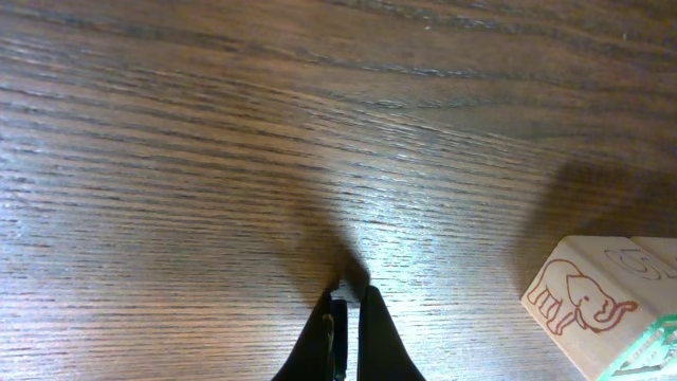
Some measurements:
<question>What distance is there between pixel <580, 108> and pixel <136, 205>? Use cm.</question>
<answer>10.3 centimeters</answer>
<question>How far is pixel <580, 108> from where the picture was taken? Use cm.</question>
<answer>8.3 centimeters</answer>
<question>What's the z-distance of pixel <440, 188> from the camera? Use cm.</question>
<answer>8.5 centimeters</answer>
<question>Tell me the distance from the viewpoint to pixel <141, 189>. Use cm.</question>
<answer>6.7 centimeters</answer>
